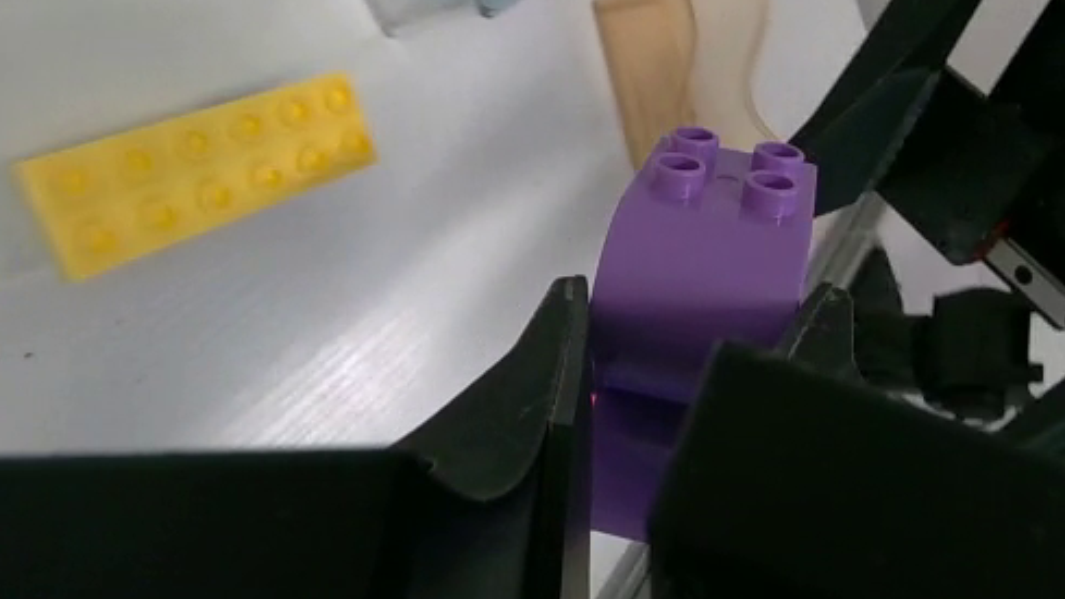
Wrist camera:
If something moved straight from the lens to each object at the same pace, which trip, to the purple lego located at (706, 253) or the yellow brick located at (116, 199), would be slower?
The yellow brick.
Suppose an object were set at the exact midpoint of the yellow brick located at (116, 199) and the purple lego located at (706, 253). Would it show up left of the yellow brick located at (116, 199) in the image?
No.
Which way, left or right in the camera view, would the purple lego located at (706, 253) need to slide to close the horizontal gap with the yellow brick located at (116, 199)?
Left.
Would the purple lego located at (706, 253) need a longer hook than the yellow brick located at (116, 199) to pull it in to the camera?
No.
